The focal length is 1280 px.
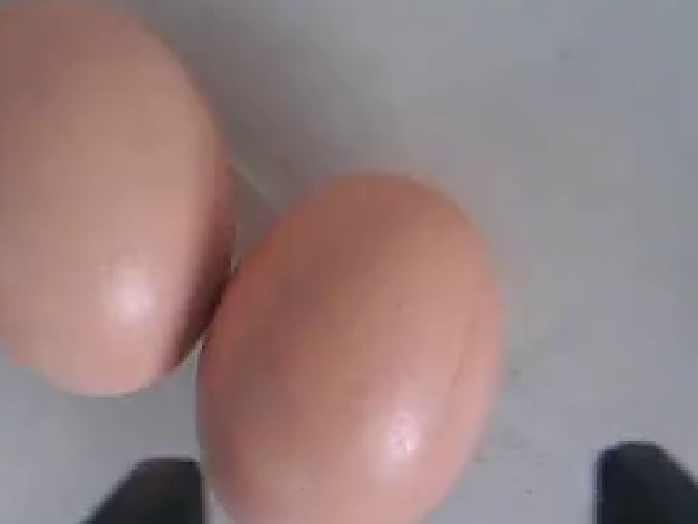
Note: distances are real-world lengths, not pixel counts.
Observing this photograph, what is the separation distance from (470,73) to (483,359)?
0.052 metres

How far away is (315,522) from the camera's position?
17.1 cm

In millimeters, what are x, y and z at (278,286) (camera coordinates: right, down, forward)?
(-9, 3, 171)

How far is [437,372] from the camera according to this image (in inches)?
6.58

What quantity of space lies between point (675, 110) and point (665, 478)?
0.331 ft

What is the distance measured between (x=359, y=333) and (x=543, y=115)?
5.7 cm

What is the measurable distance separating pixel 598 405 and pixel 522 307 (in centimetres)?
2.1

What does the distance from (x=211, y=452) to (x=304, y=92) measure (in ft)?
0.208

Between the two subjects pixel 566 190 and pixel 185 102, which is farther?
pixel 566 190

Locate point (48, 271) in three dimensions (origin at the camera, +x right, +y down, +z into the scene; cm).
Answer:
(-3.9, 0.1, 16.9)

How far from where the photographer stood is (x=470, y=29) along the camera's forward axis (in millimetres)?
200

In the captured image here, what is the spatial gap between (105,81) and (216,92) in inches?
1.62

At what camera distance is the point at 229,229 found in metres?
0.187

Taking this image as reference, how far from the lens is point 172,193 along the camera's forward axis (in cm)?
17.3

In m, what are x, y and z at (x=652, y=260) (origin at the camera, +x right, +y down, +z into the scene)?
(0.049, 0.000, 0.204)

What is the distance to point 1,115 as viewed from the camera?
170mm

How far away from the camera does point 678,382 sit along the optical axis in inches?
8.20

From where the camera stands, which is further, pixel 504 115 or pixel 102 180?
pixel 504 115

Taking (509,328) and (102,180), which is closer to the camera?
(102,180)

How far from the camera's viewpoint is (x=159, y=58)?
180 millimetres

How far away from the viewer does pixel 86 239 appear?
168 millimetres
